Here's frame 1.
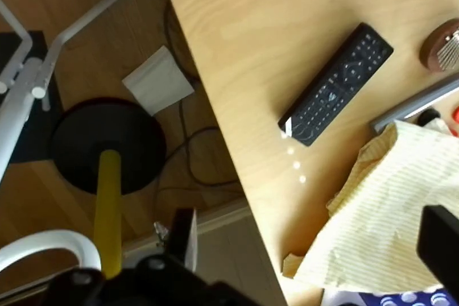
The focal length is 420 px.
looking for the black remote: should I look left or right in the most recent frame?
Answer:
right
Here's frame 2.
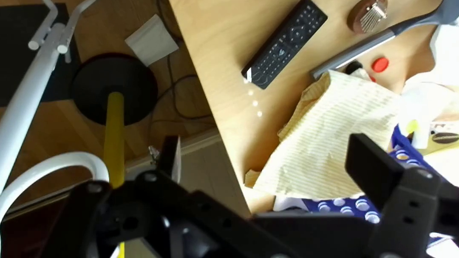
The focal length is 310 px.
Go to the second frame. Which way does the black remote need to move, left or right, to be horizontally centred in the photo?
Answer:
left
